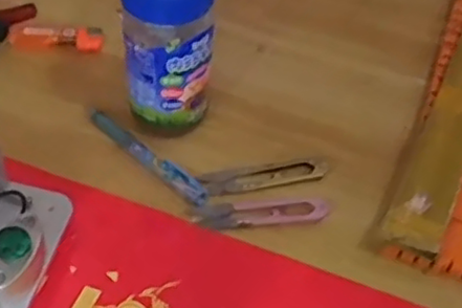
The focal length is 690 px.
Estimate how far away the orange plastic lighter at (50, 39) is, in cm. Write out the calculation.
Edges: (9, 33), (104, 41)
Real span ≈ 8.3 cm
Span in pixels = √((104 − 9)² + (41 − 33)²) = 95 px
Distance from the camera = focal length × real span / span in pixels = 690 × 8.3 / 95 = 60.3 cm
